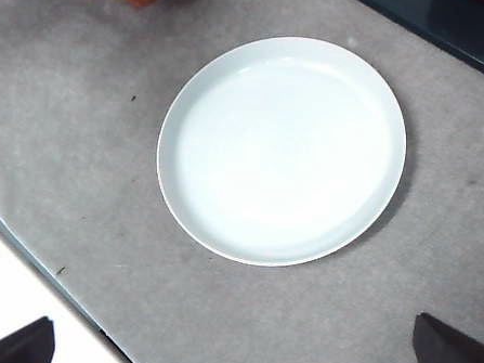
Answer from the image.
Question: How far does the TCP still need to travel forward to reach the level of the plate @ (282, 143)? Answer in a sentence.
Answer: Along where the gripper points, the separation between its tips and the plate @ (282, 143) is 0.269 m.

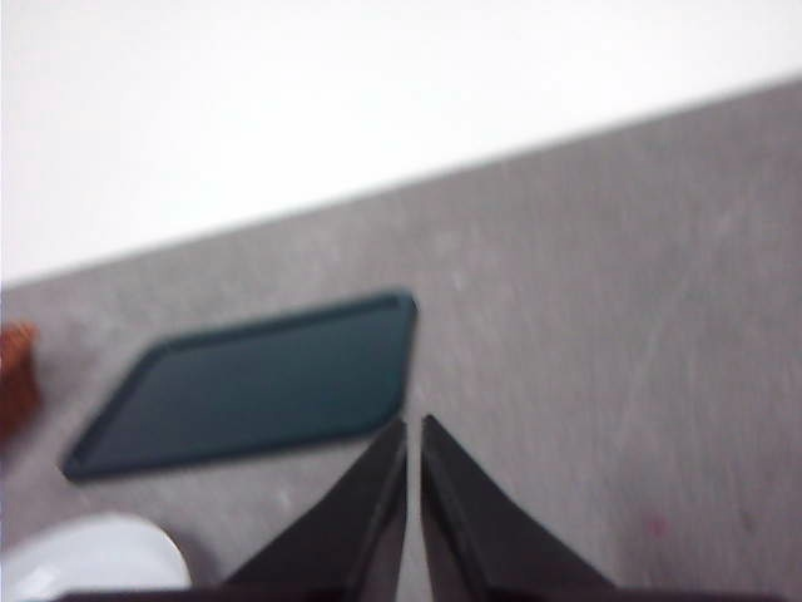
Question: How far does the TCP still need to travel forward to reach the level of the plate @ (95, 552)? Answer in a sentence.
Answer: Along where the gripper points, the separation between its tips and the plate @ (95, 552) is 0.154 m.

